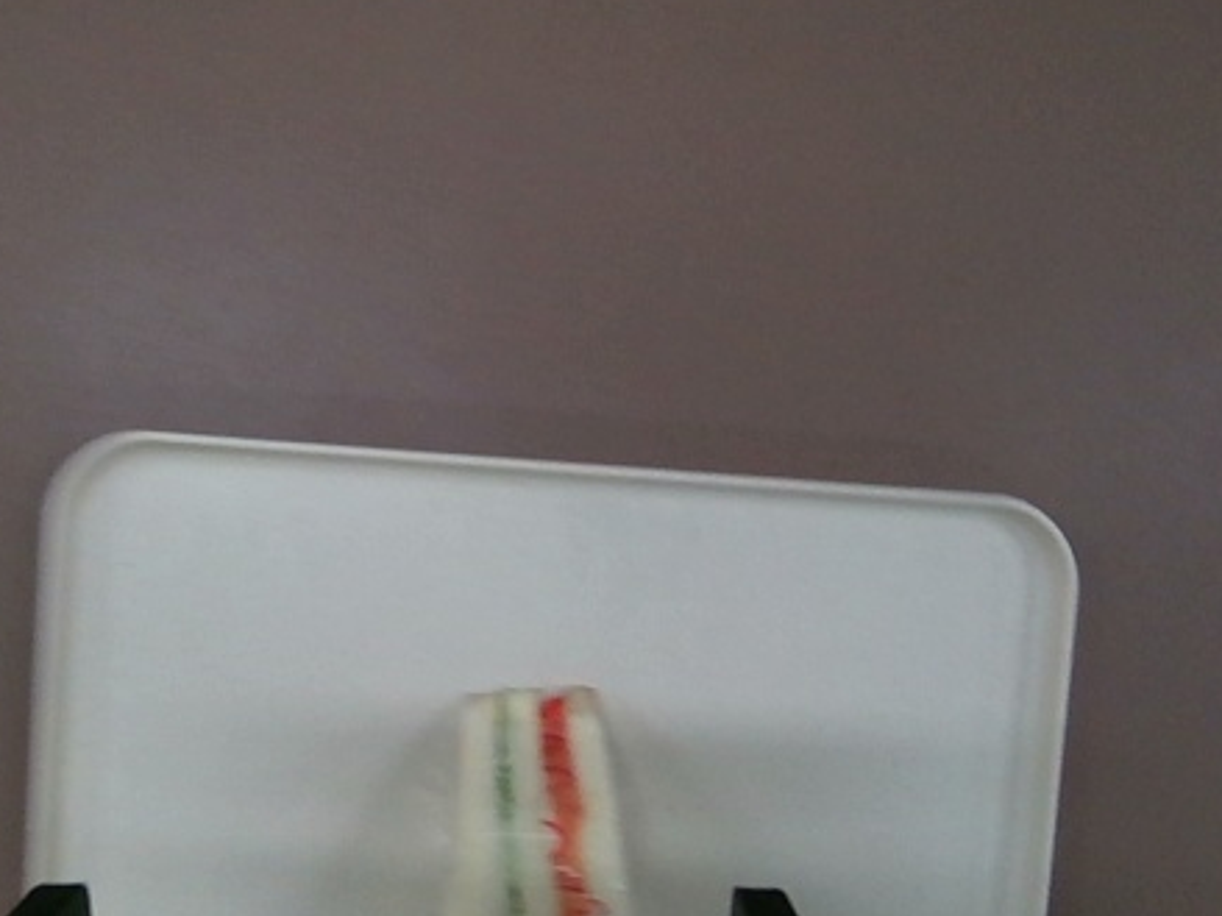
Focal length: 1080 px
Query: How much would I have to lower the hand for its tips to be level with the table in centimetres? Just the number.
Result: 23.8
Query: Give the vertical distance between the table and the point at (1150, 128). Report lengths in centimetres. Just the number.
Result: 0.0
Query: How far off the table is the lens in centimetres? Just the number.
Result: 40.0
